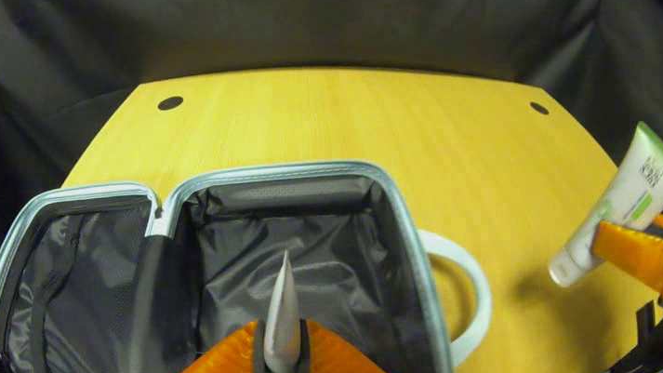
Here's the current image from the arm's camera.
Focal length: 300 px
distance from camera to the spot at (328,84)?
roughly 592 millimetres
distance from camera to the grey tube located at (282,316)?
roughly 102 millimetres
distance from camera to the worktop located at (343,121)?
roughly 497 millimetres
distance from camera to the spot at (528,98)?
roughly 667 millimetres
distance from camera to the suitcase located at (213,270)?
roughly 276 millimetres
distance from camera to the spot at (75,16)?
roughly 349 millimetres
